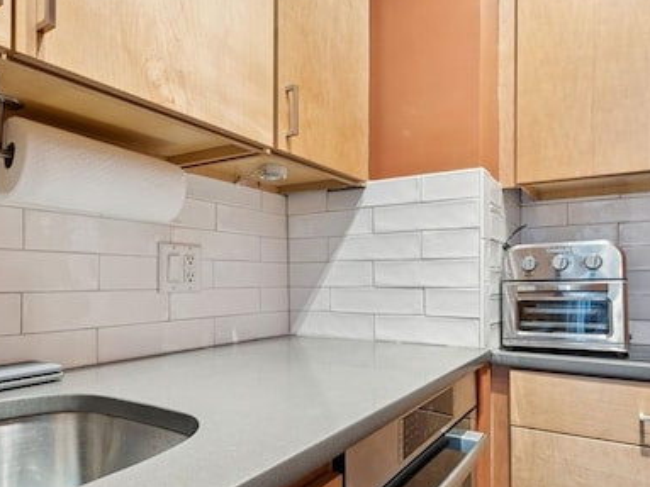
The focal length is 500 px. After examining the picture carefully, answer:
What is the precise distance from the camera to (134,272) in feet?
3.88

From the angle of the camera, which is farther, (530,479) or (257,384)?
(530,479)

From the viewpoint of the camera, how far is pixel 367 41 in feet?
4.96

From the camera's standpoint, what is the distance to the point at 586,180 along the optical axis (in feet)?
4.63

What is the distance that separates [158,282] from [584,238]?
52.8 inches

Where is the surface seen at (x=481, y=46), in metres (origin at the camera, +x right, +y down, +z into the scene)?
(0.45, -0.56, 1.40)

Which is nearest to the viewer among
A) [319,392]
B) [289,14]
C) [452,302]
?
[319,392]

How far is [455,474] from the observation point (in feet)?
3.21

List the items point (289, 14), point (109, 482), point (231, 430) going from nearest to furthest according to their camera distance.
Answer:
point (109, 482), point (231, 430), point (289, 14)

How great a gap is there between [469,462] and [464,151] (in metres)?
0.82

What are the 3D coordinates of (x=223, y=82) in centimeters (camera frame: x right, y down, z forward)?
(-19, -31, 98)

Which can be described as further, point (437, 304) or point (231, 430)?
point (437, 304)

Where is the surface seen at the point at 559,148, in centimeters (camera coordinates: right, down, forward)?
(69, -28, 142)

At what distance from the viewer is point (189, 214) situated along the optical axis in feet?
4.36

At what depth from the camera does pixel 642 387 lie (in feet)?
3.58

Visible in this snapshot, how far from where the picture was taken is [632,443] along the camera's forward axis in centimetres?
109

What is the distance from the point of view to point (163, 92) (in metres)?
0.86

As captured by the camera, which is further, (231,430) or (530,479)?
(530,479)

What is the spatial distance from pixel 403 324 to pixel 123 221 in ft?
2.63

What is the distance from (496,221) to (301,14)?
792 millimetres

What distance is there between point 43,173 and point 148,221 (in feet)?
0.93

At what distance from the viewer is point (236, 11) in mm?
1011

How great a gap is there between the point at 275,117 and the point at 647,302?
1.30 meters
